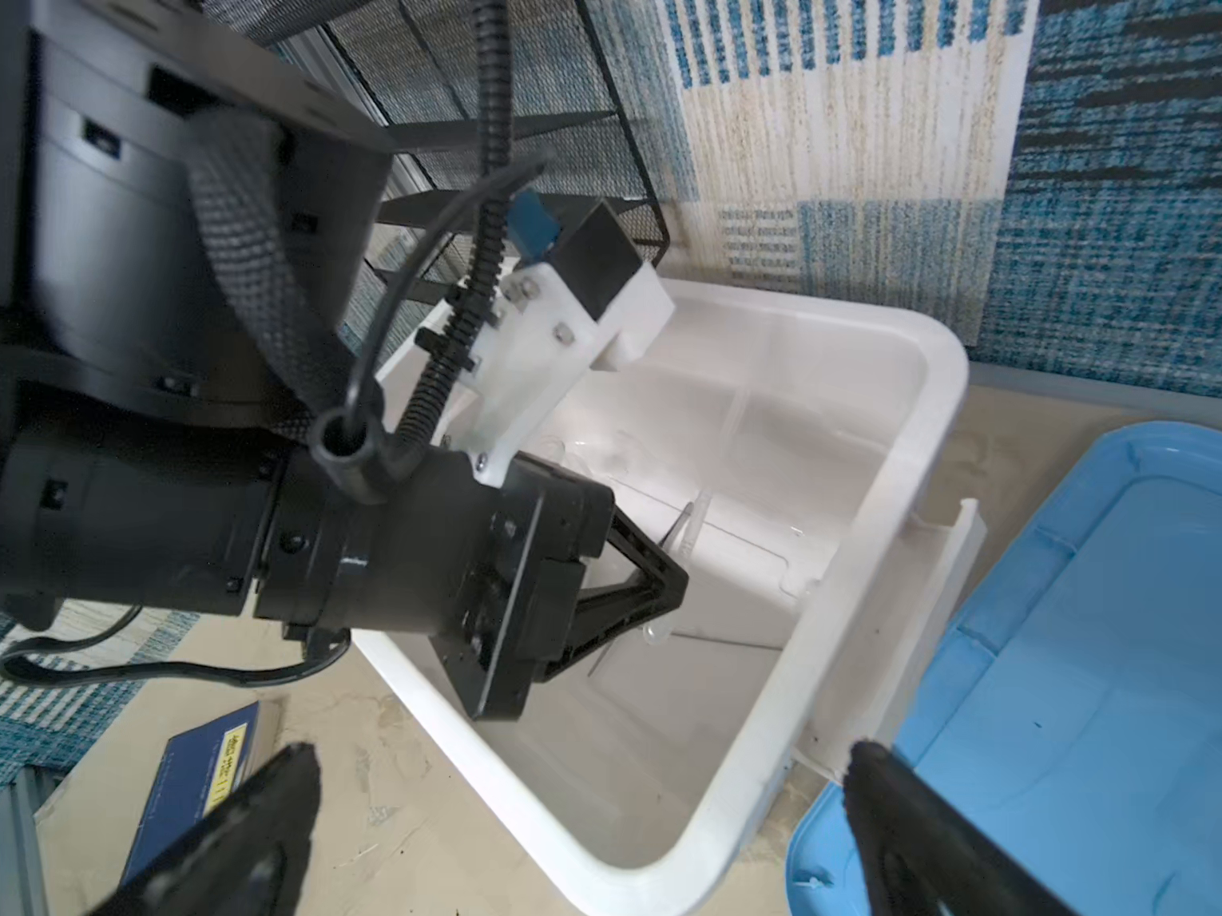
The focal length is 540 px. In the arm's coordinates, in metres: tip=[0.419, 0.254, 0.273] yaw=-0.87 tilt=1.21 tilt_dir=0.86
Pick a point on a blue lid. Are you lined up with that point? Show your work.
Blue lid: at (1137, 690)
Spot straight below the gripper: (691, 851)
Offset right in the image ≈ 0.189 m
Offset up in the image ≈ 0.069 m
Image right, in the arm's axes = (cos(yaw), sin(yaw)) = (cos(-0.87), sin(-0.87)) = (0.645, -0.764)
Image up, in the arm's axes = (-sin(yaw), cos(yaw)) = (0.764, 0.645)
Move = offset right × image right + offset up × image up = 0.189 × (0.645, -0.764) + 0.069 × (0.764, 0.645) = (0.175, -0.100) m
New position = tip + move = (0.419, 0.254) + (0.175, -0.100) = (0.594, 0.154) m
Distance to move = √(0.175² + (-0.100)²) = 0.202 m
Lined up (within 0.02 m)? 0.202 ≥ 0.02, so no
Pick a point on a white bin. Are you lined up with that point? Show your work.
White bin: at (871, 381)
Spot straight below the gripper: (691, 851)
Offset right in the image ≈ 0.102 m
Offset up in the image ≈ 0.164 m
Image right, in the arm's axes = (cos(yaw), sin(yaw)) = (cos(-0.87), sin(-0.87)) = (0.645, -0.764)
Image up, in the arm's axes = (-sin(yaw), cos(yaw)) = (0.764, 0.645)
Move = offset right × image right + offset up × image up = 0.102 × (0.645, -0.764) + 0.164 × (0.764, 0.645) = (0.191, 0.028) m
New position = tip + move = (0.419, 0.254) + (0.191, 0.028) = (0.610, 0.282) m
Distance to move = √(0.191² + 0.028²) = 0.193 m
Lined up (within 0.02 m)? 0.193 ≥ 0.02, so no
